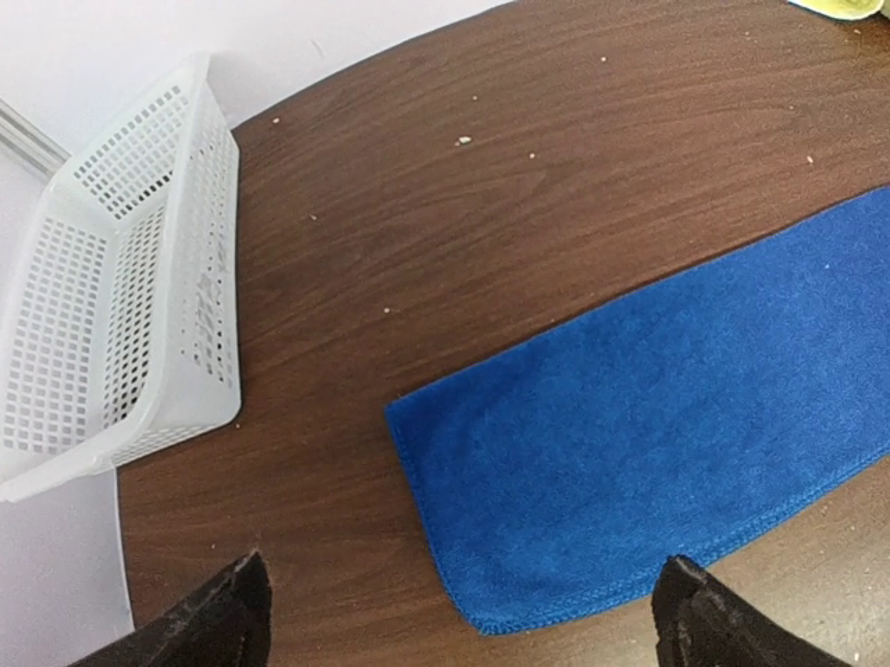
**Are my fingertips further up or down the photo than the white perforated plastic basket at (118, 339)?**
Down

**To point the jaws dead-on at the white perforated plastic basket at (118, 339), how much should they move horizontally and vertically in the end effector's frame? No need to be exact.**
Left: 32 cm / down: 6 cm

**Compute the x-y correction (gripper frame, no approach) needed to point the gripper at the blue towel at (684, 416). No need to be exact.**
Right: 11 cm / down: 3 cm

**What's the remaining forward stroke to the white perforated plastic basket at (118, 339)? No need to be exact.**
27 cm

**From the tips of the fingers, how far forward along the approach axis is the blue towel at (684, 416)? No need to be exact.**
12 cm

